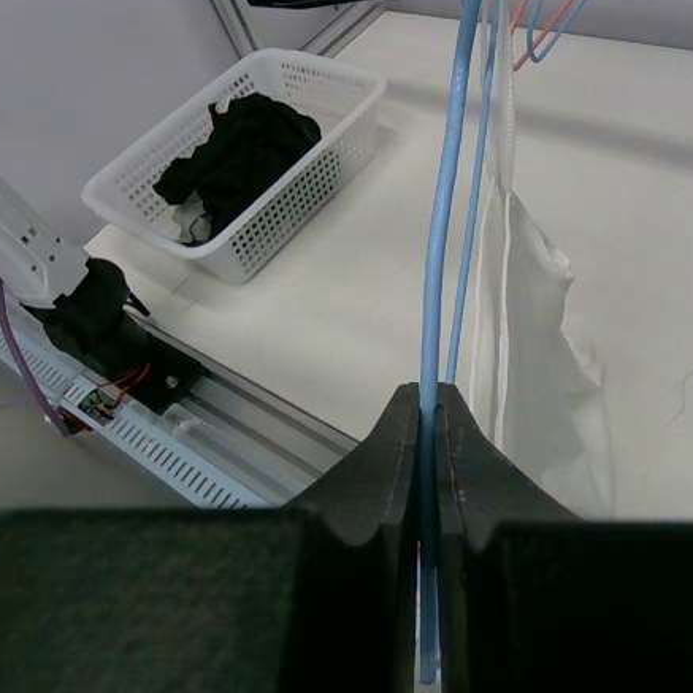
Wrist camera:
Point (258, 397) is 0.0 centimetres above the table.
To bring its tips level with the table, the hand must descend 39.6 centimetres.
